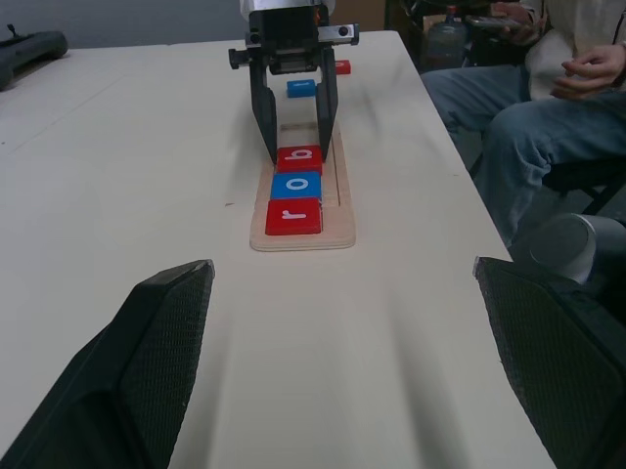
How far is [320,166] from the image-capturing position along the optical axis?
0.910 feet

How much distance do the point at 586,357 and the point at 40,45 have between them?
2.497 ft

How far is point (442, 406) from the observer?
14.5 centimetres

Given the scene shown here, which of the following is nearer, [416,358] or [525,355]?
[525,355]

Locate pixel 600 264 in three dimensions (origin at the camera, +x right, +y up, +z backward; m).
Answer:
(0.275, -0.026, -0.365)

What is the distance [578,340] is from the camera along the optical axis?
6.5 centimetres

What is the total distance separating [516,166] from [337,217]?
0.77 meters

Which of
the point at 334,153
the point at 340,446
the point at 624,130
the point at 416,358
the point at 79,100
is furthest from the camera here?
the point at 624,130

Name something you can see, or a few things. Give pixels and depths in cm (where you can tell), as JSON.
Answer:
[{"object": "loose blue block", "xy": [302, 87], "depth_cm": 41.4}, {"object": "loose red block", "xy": [341, 66]}, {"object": "tray", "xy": [337, 209], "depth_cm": 24.2}]

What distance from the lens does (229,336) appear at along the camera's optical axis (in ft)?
0.57

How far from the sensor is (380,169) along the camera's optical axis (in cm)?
28.4

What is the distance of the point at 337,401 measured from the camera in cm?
14.9

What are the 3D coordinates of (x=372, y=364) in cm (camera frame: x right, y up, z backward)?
(2.4, -5.4, -16.1)

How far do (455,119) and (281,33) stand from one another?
0.89 meters

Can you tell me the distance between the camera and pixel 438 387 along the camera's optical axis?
15.1 centimetres

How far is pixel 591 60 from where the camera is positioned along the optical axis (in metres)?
0.75

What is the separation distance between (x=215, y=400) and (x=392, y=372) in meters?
0.07

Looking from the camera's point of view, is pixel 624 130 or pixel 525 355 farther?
pixel 624 130
